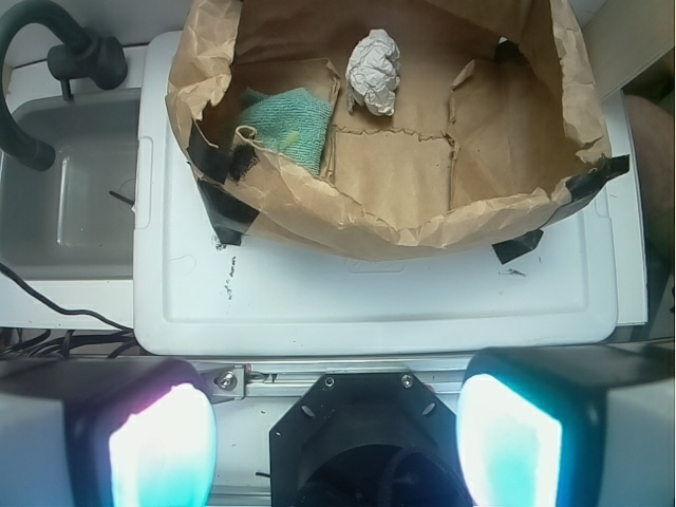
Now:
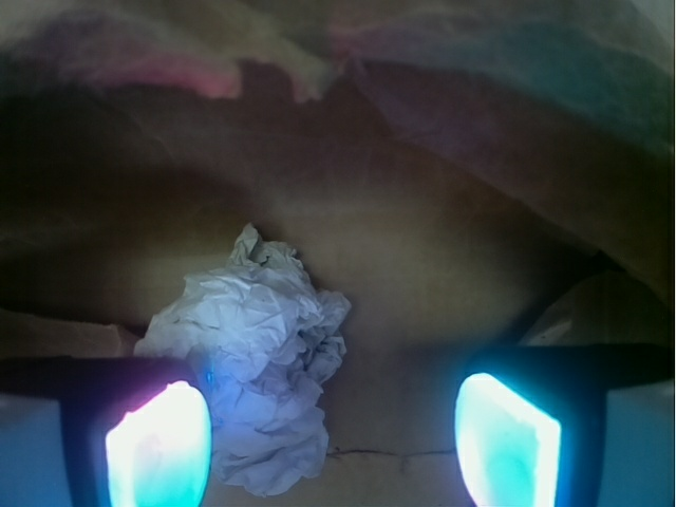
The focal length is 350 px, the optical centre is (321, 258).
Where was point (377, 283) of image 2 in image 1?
[409, 68]
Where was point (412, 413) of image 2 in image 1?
[424, 116]
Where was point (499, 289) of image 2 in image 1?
[457, 72]
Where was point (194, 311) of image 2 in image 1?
[350, 57]
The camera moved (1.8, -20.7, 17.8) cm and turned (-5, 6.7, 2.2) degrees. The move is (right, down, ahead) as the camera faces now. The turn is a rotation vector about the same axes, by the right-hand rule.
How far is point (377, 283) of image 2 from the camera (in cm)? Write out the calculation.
Same point in image 1: (409, 68)
Lens distortion: small
Corrected for the turn = (409, 68) rotated by (5, -6.7, -2.2) degrees = (362, 28)
Parallax in y = 28 − 283 = -255 px
Pixels from centre = 28 − 258 = -230 px
Depth = (focal length × move down − pixels from centre × move ahead) / parallax = (350 × (-20.7) − (-230) × 17.8) / (-255) = (-7245 − (-4094)) / (-255) = -3151 / (-255) = 12.4 cm
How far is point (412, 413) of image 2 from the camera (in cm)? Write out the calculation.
Same point in image 1: (424, 116)
Lens distortion: small
Corrected for the turn = (424, 116) rotated by (5, -6.7, -2.2) degrees = (378, 80)
Parallax in y = 80 − 413 = -333 px
Pixels from centre = 80 − 258 = -178 px
Depth = (focal length × move down − pixels from centre × move ahead) / parallax = (350 × (-20.7) − (-178) × 17.8) / (-333) = (-7245 − (-3168.4)) / (-333) = -4076.6 / (-333) = 12.2 cm
